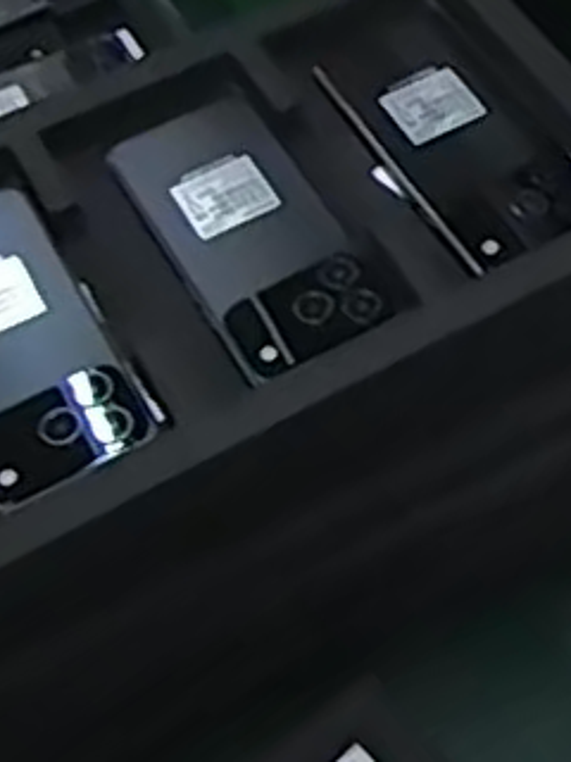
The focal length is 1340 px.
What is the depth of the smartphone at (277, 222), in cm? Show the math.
Edge pixels: (185, 113), (335, 347)
Actual size parallel to the image plane: about 12.4 cm
Size in the image = sqrt((335 - 185)^2 + (347 - 113)^2) = 278 px
Distance = focal length * actual size / size in the image = 1340 * 12.4 / 278 = 59.8 cm
